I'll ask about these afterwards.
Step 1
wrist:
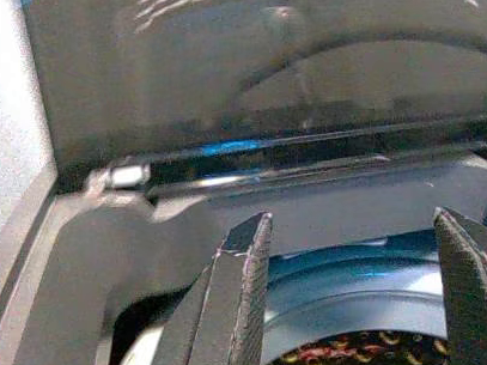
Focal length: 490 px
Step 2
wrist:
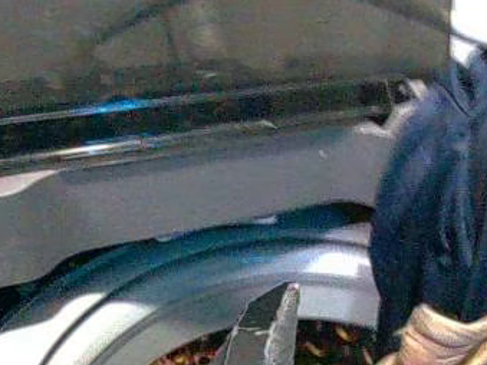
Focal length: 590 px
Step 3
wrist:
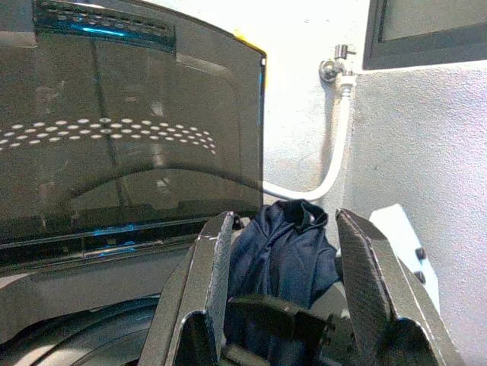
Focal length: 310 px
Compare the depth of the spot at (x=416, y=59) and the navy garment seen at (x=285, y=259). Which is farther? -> spot at (x=416, y=59)
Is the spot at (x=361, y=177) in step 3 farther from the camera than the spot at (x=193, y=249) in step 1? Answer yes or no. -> yes
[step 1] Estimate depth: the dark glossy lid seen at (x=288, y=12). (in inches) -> 15
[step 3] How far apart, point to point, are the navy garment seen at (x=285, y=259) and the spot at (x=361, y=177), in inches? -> 18
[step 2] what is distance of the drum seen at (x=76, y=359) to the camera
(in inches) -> 18
